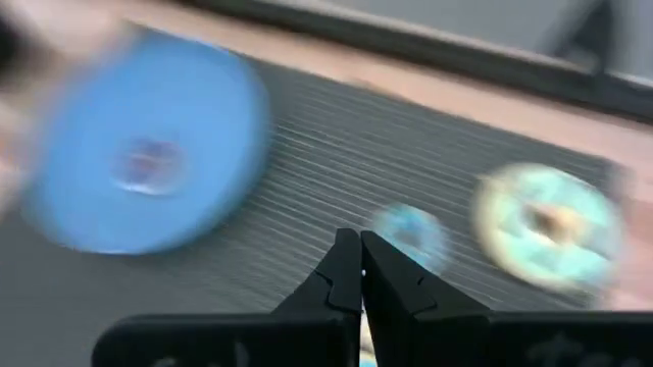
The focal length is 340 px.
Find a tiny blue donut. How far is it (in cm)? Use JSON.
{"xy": [408, 231], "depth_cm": 25.2}
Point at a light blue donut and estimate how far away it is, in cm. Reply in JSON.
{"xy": [546, 226], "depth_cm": 22.9}
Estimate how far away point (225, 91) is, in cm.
30.0
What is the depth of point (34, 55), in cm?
36.0
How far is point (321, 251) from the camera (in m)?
0.256
